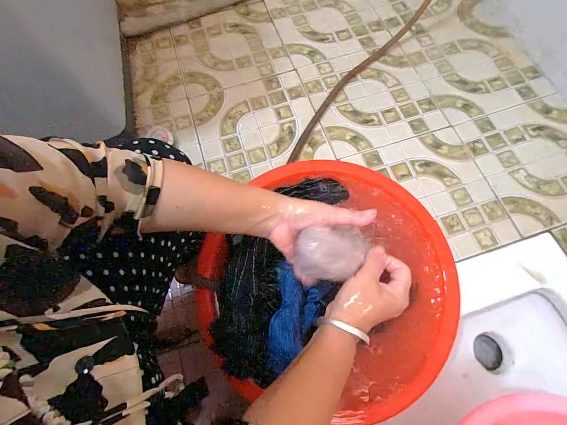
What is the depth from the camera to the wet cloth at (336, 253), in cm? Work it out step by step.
Edges: (294, 246), (371, 246)
Physical size across the view ≈ 8.7 cm
Size in pixels = 371 - 294 = 77 px
Focal length ≈ 270 px
Depth = focal length × physical size / size in pixels = 270 × 8.7 / 77 = 30.5 cm
